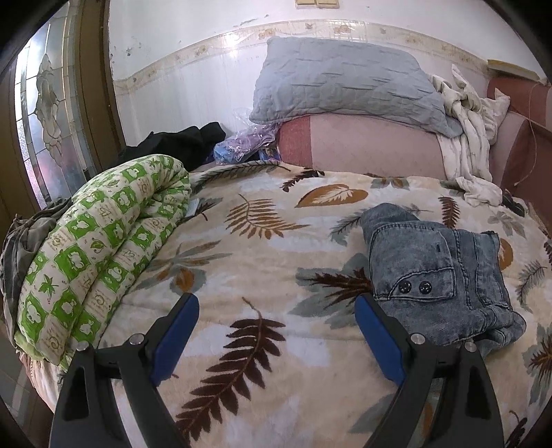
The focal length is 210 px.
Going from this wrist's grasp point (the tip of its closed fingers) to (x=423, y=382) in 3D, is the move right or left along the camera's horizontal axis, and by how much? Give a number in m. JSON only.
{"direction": "right", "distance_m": 0.051}

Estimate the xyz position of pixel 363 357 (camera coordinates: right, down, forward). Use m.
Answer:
(0.090, 0.122, 0.177)

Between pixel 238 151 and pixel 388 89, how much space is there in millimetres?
481

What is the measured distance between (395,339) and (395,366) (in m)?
0.012

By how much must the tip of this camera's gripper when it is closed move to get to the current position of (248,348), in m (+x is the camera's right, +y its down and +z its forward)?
(-0.028, 0.082, 0.069)

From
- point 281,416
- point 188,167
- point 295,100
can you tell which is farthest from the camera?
point 188,167

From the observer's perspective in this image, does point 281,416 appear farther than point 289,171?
No

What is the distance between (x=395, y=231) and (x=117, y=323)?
39.7 cm

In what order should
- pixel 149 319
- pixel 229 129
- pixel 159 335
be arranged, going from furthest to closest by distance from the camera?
pixel 229 129 → pixel 149 319 → pixel 159 335

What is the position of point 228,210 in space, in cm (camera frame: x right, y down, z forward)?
(-10.1, -5.8, 44.5)

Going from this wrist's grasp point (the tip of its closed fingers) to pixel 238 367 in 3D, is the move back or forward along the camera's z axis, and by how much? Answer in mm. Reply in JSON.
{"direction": "forward", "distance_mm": 51}

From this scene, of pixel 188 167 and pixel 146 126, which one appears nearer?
pixel 188 167

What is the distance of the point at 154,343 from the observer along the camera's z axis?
0.068m

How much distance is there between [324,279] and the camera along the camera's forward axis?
27.3 centimetres

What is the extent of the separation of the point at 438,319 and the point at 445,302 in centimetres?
2.6

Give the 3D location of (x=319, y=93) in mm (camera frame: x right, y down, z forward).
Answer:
(122, -394, 475)

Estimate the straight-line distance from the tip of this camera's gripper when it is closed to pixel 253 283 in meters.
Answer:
0.152

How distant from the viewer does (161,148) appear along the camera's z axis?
499mm

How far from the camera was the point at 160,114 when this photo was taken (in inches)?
32.19

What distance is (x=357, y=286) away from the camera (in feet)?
0.838

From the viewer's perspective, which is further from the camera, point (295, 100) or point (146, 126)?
point (146, 126)

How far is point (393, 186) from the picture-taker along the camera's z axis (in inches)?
19.13

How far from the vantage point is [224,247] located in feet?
1.129

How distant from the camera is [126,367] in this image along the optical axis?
2.04 inches

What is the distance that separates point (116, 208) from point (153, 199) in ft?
0.444

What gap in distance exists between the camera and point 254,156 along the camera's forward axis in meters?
0.620

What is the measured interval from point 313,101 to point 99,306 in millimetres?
655
